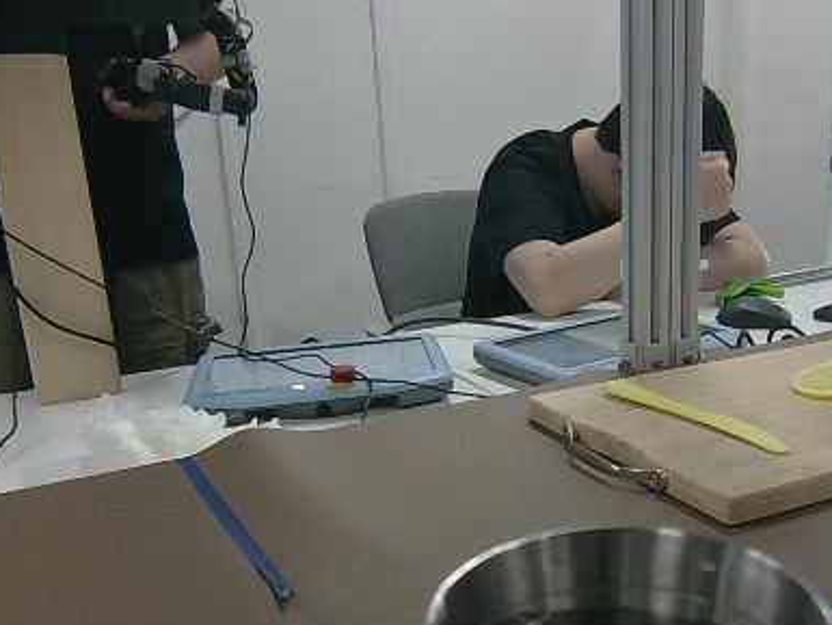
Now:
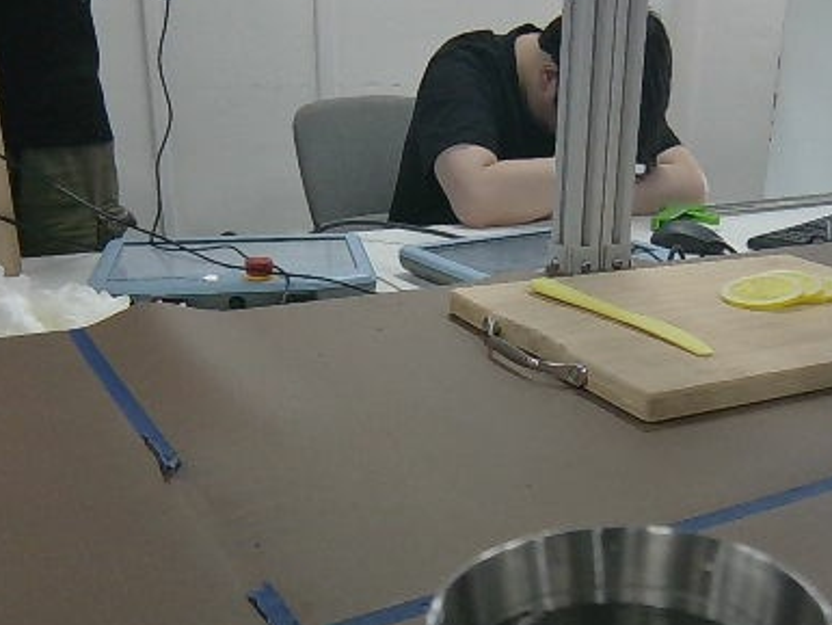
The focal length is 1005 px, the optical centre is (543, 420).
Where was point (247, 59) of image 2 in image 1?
[317, 165]
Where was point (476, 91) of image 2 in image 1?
[538, 193]
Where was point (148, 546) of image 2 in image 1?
out of view
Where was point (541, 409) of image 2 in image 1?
[625, 517]
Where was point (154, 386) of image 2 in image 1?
[261, 512]
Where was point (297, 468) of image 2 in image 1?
[400, 591]
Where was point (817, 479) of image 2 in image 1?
out of view
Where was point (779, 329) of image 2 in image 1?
out of view
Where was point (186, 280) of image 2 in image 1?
[275, 391]
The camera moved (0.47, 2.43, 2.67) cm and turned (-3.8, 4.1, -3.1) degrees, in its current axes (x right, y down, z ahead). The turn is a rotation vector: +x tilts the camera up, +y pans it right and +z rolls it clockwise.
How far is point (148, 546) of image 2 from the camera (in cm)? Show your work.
Match in image 1: out of view, so can't triangulate
Estimated depth ≈ 39.8 cm
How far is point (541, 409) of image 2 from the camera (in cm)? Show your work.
Match in image 1: (625, 517)
Lens distortion: small
With the camera's turn undone = (625, 517) rotated by (3.8, -4.1, 3.1) degrees = (549, 452)
Disparity in y = 452 − 409 = 43 px
Pixels from centre = 452 − 420 = 32 px
Depth = (focal length × move down − pixels from centre × move ahead) ÷ disparity = (1005 × 2.43 − 32 × 2.67) ÷ 43 = (2442.15 − 85.44) ÷ 43 = 2356.71 ÷ 43 = 54.8 cm
